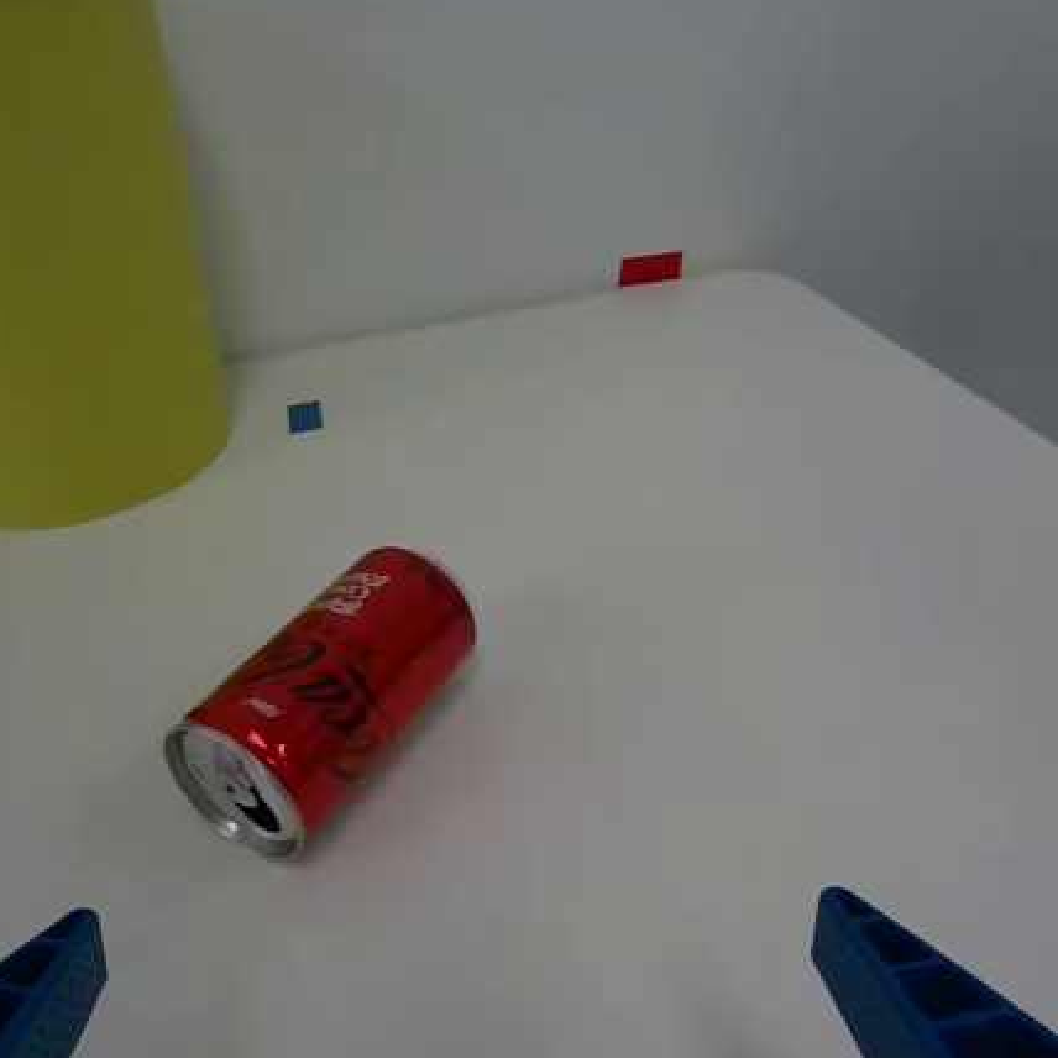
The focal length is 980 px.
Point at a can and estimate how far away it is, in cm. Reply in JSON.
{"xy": [325, 698], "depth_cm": 28.7}
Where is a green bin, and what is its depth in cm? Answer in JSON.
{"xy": [33, 226], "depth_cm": 39.2}
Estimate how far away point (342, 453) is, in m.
0.511
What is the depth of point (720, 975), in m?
0.252
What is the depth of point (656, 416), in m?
0.506
